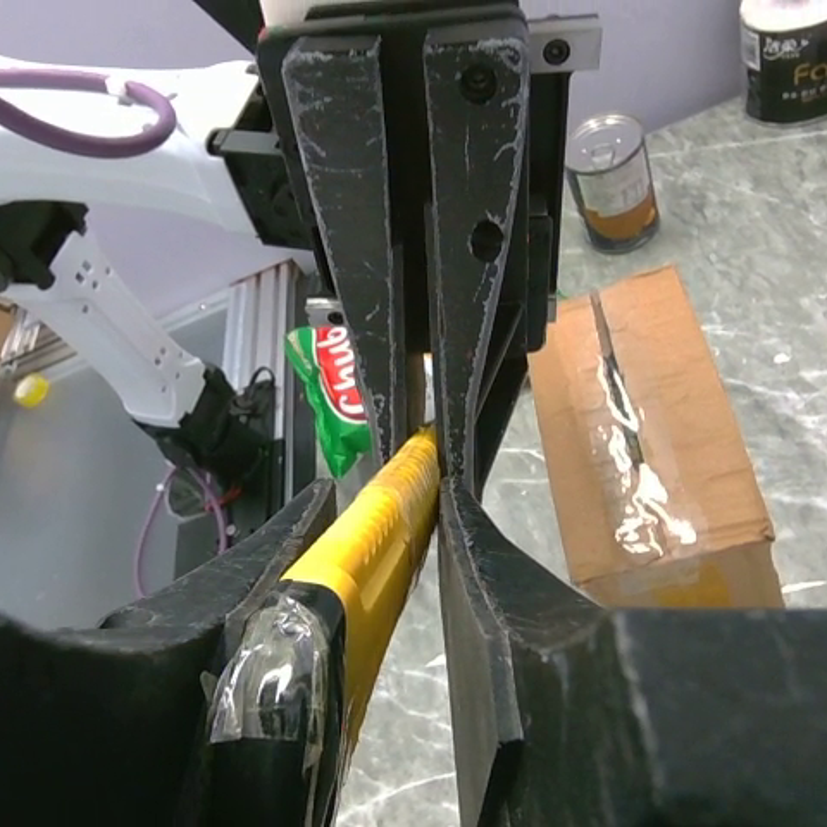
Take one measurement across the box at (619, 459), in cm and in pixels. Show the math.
Physical size ≈ 11.0 cm
Endpoints: (548, 475), (738, 433)
Apparent size = √((738 − 548)² + (475 − 433)²) = 195 px
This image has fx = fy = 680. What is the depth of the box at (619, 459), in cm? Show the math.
Distance from the camera = focal length × physical size / apparent size = 680 × 11.0 / 195 = 38.4 cm
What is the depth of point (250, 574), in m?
0.09
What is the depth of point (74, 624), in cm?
71.7
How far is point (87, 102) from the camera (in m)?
0.31
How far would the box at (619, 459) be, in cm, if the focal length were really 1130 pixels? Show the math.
Distance from the camera = focal length × physical size / apparent size = 1130 × 11.0 / 195 = 63.7 cm
